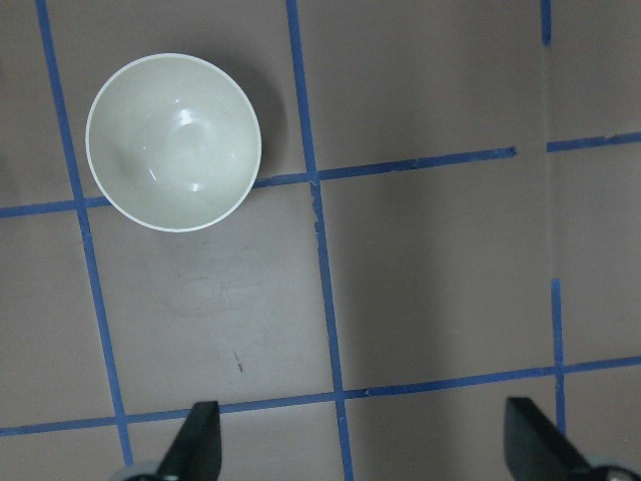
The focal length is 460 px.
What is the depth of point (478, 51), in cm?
45.2
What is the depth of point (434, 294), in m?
0.490
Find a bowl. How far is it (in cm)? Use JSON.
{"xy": [172, 134], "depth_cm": 46.4}
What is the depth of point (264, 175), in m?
0.473
